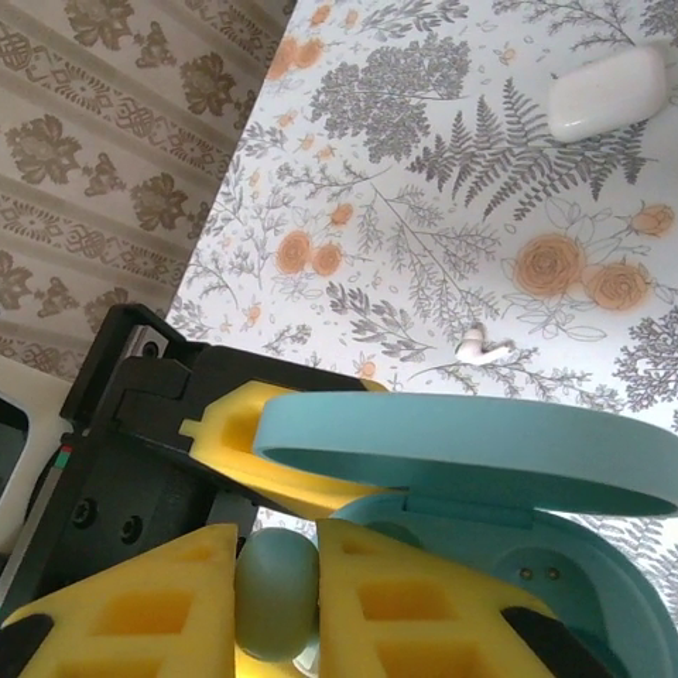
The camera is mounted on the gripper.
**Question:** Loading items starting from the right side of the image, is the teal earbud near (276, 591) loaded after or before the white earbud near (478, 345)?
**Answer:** After

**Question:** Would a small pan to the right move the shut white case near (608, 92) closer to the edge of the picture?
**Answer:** No

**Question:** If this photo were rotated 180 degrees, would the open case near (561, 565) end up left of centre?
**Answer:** Yes

